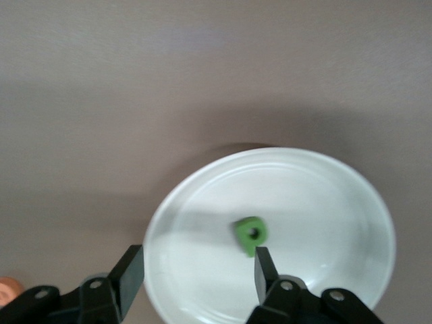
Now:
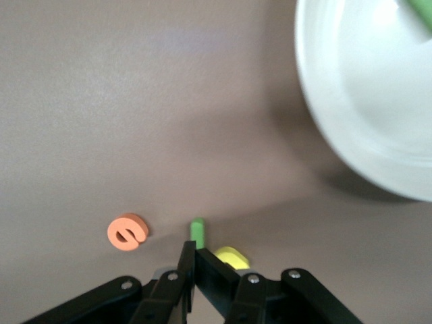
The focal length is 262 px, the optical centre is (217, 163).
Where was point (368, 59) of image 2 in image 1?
[204, 248]
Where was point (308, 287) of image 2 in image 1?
on the gripper
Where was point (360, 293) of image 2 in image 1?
out of view
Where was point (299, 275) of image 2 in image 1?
on the gripper
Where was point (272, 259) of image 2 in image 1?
out of view
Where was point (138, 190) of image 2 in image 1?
[21, 264]
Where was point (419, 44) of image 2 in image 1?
[238, 252]
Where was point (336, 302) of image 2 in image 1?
on the gripper
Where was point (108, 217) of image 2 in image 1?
out of view
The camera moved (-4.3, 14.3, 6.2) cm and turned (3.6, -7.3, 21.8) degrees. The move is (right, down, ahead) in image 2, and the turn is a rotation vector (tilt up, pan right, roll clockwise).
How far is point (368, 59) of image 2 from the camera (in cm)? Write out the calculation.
In image 1: (204, 248)
Lens distortion: small
Corrected for the turn = (204, 248) rotated by (-3.6, 7.3, -21.8) degrees = (274, 259)
Disparity in y = 259 - 59 = 200 px
Pixels from centre = 259 - 163 = 96 px
Depth = (focal length * move down - pixels from centre * move ahead) / disparity = (262 * 14.3 - 96 * 6.2) / 200 = (3746.6 - 595.2) / 200 = 3151.4 / 200 = 15.8 cm
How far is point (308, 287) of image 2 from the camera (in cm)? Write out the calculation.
In image 1: it moves with the camera, so can't triangulate
Depth ≈ 10.5 cm
